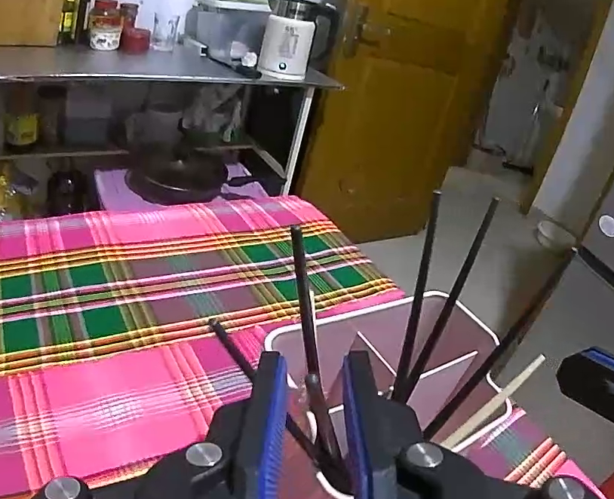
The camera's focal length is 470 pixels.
Q: Which has the larger depth value, pixel column 298, row 431 or pixel column 246, row 28? Reply in plain English.
A: I'd go with pixel column 246, row 28.
Q: how far away is pixel column 498, row 282 from the camera in this shot
Measure in m. Reply in plain English.
A: It's about 2.08 m away.
Q: What distance is pixel column 81, row 176 from the camera at, in m? Reply in plain English.
A: Close to 1.44 m.
Q: Distance from camera to pixel column 448, row 47 minus distance to pixel column 110, row 172: what is it, in m? Reply in plain English.
A: Pixel column 448, row 47 is farther by 0.24 m.
Q: What depth does the camera see pixel column 544, row 270 at, in m? Reply in plain English.
A: Maybe 2.30 m.
